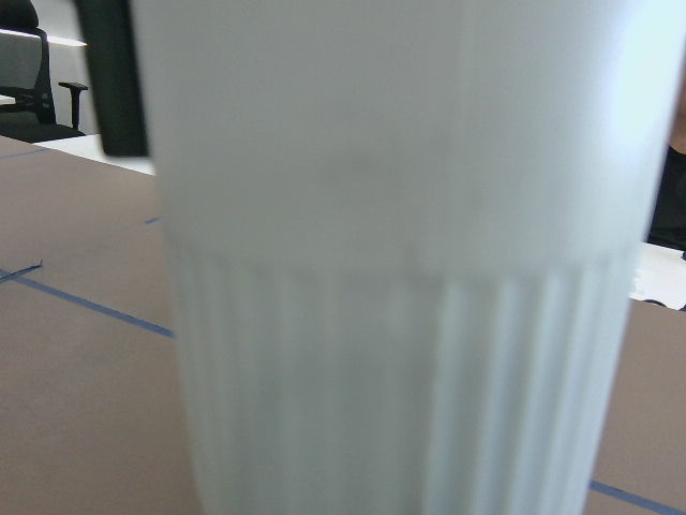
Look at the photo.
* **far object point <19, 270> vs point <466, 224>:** point <19, 270>
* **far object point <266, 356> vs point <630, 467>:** point <630, 467>
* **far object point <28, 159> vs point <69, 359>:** point <28, 159>
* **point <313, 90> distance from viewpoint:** 155 millimeters
